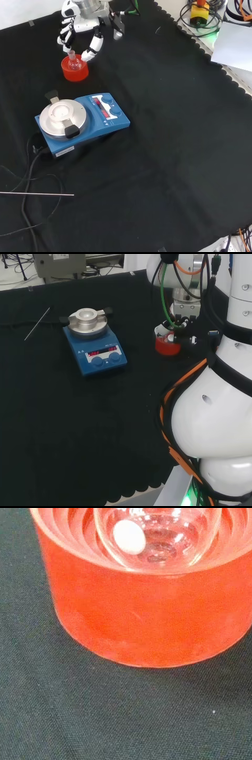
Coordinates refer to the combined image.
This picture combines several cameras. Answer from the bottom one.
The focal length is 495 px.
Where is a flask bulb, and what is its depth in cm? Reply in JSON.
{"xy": [159, 518], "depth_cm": 18.6}
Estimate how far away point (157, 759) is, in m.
0.174
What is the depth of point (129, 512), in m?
0.186
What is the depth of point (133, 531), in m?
0.184
